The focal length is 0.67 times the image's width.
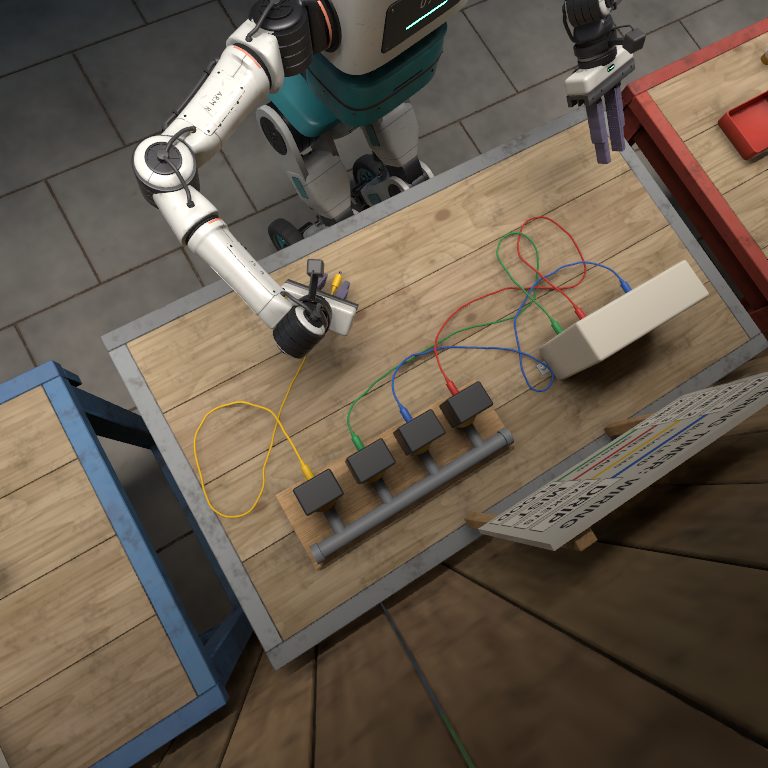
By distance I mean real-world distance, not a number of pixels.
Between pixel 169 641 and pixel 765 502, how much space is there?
2.926 ft

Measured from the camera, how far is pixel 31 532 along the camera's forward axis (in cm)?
90.1

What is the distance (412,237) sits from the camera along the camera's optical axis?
1.10m

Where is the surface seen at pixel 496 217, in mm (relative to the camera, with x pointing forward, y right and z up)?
(1130, 241, 356)

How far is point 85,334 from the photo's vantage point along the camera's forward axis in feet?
5.86

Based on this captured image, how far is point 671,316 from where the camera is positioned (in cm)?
93.8

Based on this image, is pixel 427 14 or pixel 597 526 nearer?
pixel 597 526

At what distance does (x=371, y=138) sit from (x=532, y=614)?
1285 millimetres

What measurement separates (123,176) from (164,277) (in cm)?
42.1

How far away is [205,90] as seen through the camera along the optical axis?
78.3 cm

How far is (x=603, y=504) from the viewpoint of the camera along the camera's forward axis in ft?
1.88

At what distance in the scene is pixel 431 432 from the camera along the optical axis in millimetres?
895

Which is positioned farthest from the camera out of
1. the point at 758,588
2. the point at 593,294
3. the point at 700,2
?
the point at 700,2

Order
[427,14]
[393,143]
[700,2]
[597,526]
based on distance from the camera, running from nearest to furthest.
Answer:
[597,526], [427,14], [393,143], [700,2]

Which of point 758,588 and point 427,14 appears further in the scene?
point 427,14

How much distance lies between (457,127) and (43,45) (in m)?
1.60

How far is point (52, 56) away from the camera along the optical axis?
78.05 inches

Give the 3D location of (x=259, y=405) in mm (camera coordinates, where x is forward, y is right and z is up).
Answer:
(990, -233, -40)

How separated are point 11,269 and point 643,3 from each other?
2827 millimetres

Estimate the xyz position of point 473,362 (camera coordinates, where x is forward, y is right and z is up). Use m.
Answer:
(1.056, 0.179, 0.043)

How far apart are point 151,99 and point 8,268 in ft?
2.67

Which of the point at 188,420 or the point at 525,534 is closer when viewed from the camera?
the point at 525,534

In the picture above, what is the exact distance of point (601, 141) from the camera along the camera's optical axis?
987mm
